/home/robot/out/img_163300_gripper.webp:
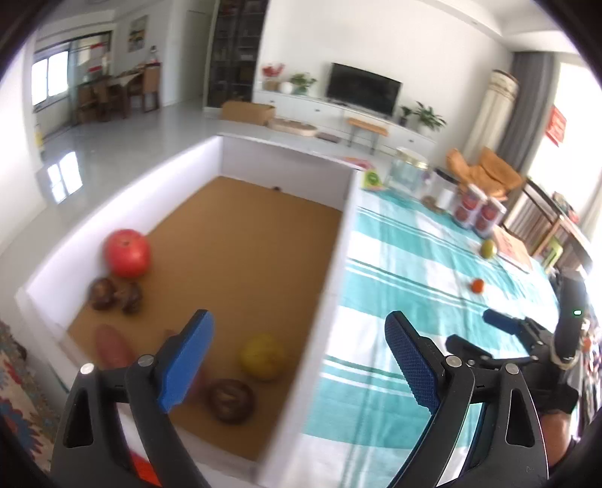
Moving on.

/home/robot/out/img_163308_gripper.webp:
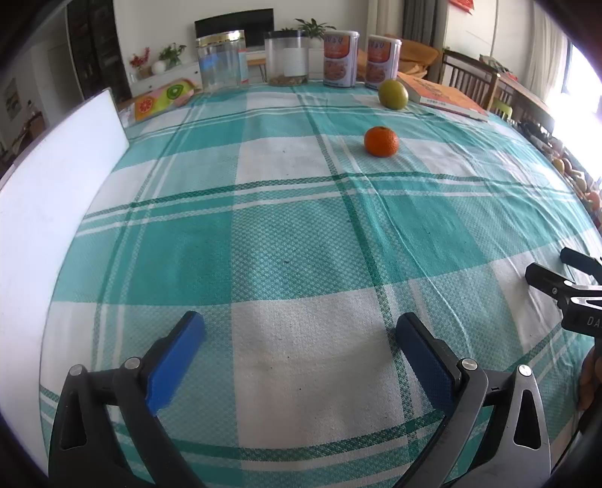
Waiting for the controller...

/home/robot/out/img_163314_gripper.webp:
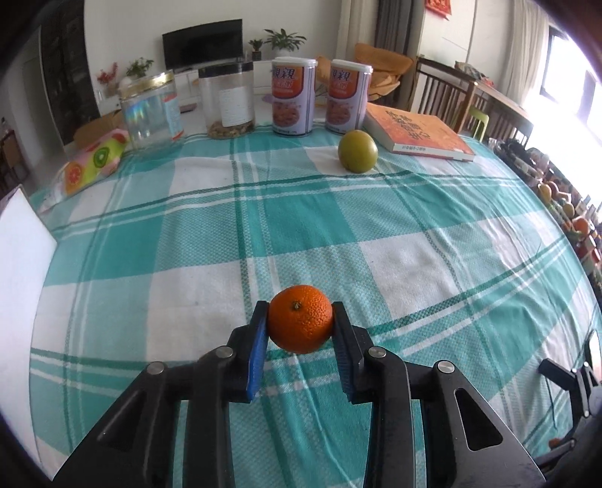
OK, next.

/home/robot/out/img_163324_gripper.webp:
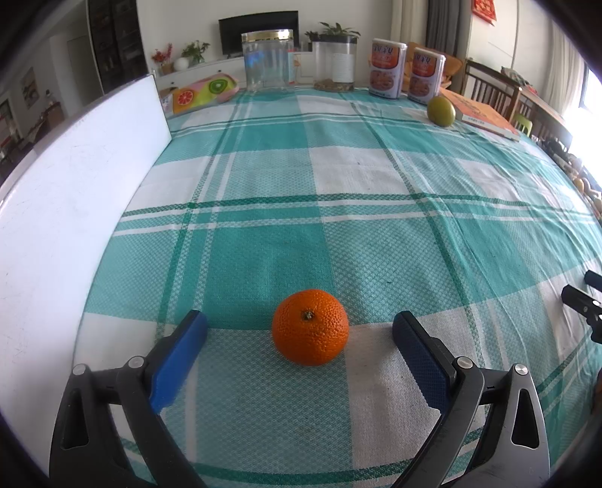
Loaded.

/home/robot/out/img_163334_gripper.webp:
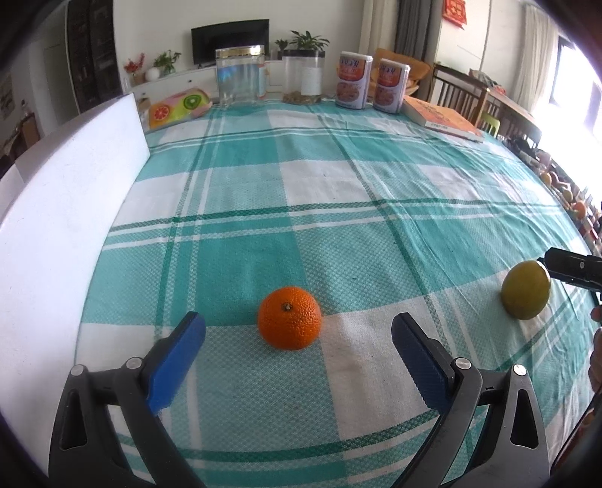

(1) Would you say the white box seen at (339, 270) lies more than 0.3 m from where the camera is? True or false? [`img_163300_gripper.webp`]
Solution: false
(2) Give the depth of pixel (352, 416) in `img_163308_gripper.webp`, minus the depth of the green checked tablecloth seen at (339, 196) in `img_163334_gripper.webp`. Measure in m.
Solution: -0.13 m
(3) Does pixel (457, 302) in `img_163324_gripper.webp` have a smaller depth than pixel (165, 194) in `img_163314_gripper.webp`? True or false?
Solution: true
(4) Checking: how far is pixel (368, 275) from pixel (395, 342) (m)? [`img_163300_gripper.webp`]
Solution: 0.26 m
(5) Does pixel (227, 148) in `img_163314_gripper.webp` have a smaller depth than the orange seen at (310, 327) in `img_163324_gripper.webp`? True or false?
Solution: false
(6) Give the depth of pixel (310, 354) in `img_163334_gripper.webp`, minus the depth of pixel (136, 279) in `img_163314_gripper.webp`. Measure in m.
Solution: -0.04 m
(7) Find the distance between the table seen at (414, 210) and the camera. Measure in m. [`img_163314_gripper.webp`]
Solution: 0.23 m
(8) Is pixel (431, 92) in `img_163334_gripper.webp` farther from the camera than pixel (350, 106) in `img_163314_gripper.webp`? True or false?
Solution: true
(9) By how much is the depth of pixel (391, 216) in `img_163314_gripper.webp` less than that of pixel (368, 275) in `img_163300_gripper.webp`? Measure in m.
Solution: 0.12 m
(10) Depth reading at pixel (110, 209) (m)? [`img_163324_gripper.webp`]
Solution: 0.15 m
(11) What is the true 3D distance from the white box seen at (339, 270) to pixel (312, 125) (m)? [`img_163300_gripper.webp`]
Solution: 2.88 m
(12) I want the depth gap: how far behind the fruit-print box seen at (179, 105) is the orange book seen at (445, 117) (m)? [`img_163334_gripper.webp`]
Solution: 0.07 m
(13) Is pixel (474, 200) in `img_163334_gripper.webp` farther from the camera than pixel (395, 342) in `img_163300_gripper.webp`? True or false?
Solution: true
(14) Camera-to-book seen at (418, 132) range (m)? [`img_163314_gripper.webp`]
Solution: 0.33 m
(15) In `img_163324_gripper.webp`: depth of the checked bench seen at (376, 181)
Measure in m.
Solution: 0.18 m
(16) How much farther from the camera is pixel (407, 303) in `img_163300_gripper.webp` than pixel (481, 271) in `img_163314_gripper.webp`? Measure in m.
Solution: 0.14 m
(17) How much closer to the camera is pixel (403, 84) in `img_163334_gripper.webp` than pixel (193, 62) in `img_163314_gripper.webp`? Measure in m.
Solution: 1.37 m
